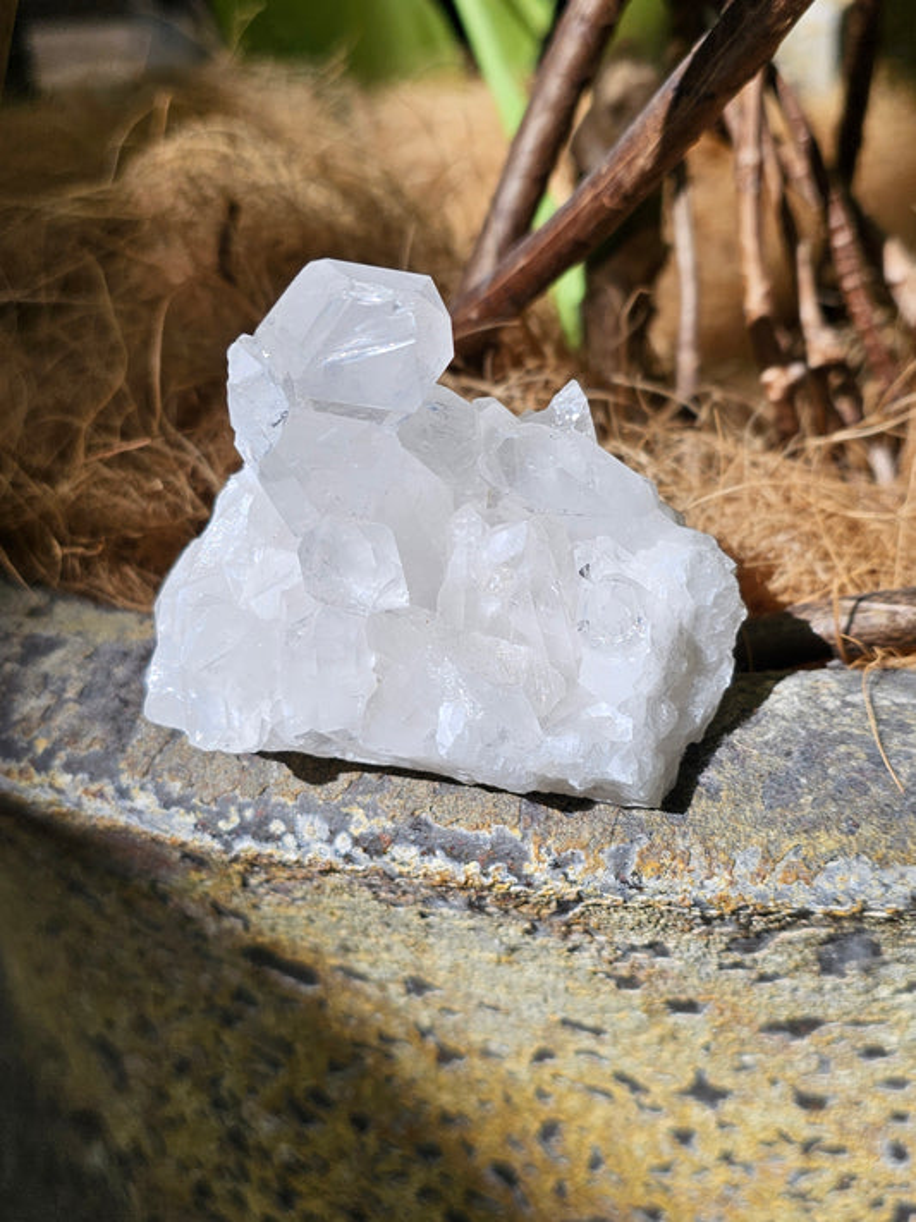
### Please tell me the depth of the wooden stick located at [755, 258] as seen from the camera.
about 30.8 cm

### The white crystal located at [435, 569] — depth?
about 20.8 cm

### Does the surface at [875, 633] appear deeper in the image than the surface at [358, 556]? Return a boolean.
true

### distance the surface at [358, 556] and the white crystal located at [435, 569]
about 1.3 cm

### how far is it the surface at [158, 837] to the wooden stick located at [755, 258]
about 16.0 cm

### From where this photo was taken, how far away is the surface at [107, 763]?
about 23.1 cm

